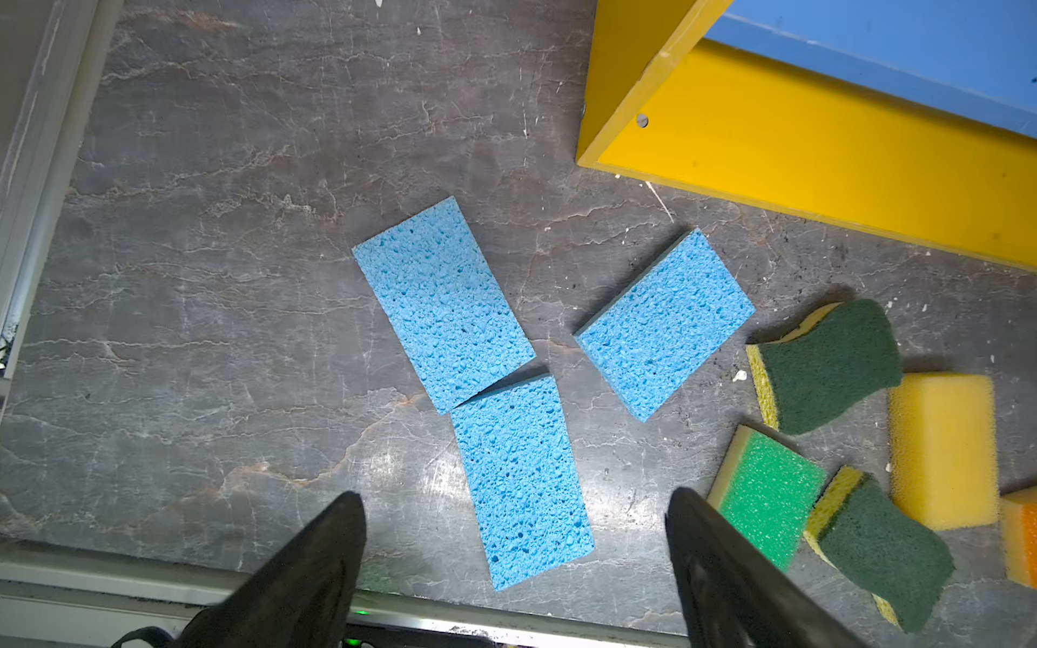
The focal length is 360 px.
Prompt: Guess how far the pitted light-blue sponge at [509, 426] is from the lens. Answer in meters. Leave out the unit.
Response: 0.249

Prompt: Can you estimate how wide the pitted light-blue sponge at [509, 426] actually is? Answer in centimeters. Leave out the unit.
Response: 7.4

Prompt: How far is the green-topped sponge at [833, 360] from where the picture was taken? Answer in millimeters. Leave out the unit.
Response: 276

